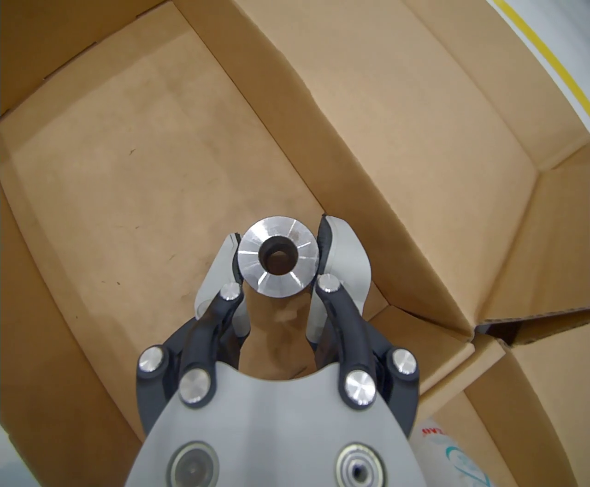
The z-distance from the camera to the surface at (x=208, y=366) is 61mm.
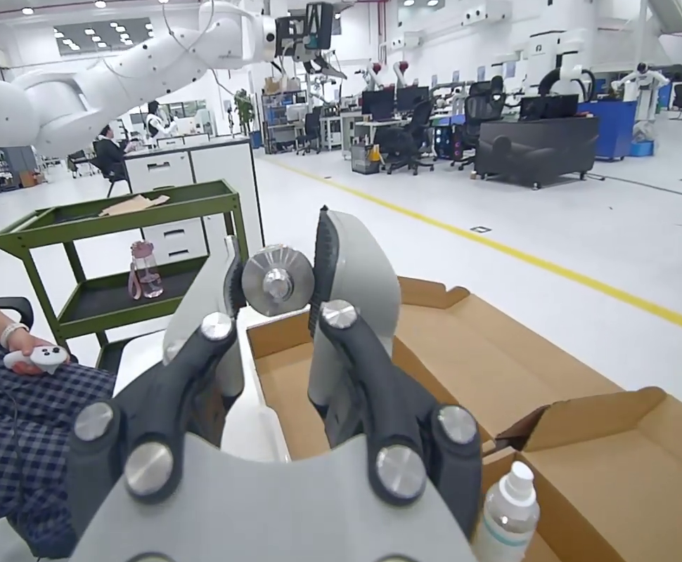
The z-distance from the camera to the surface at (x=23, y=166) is 4966mm.
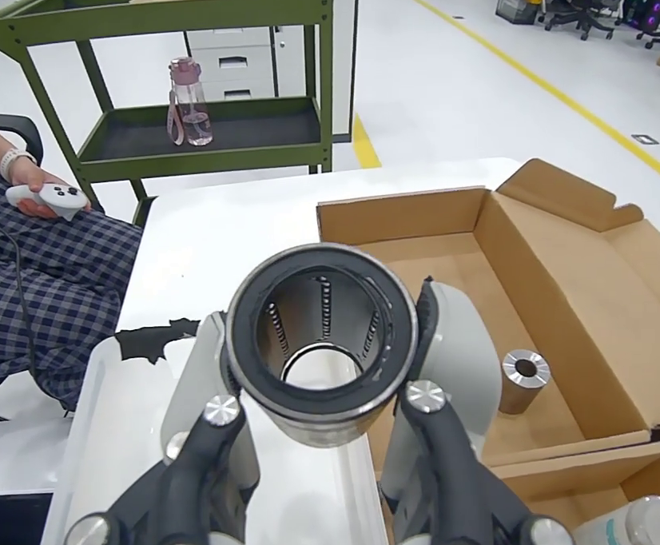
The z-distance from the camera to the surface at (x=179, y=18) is 801mm.
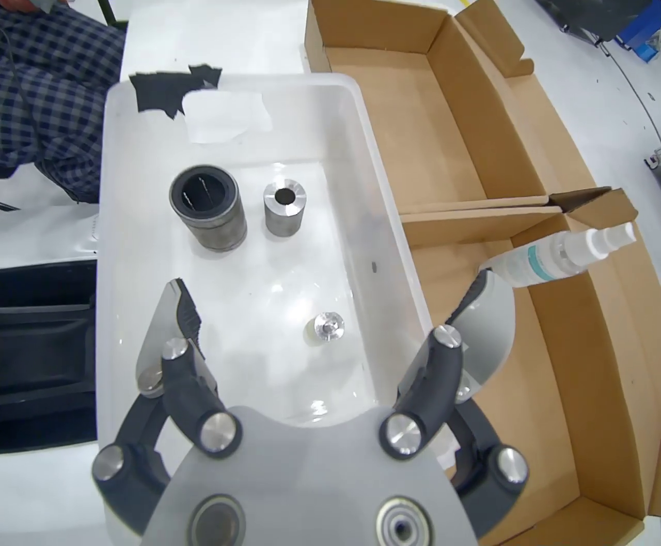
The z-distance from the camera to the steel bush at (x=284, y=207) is 219mm.
